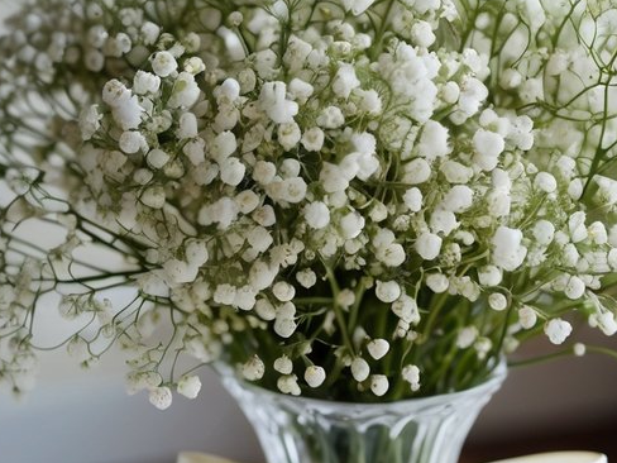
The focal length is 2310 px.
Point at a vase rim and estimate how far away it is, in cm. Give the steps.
Pixel: (362, 406)
Endpoints: (221, 381), (491, 394)
Size in pixels = sqrt((491 - 221)**2 + (394 - 381)**2) = 270 px
Real size ~ 10.7 cm
Distance from the camera = focal length * real size / size in pixels = 2310 * 10.7 / 270 = 91.5 cm
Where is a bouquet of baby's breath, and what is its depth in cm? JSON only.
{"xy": [366, 187], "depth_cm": 83.9}
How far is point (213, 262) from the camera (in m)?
0.836
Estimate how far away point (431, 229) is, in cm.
81.6
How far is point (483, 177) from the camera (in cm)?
82.2
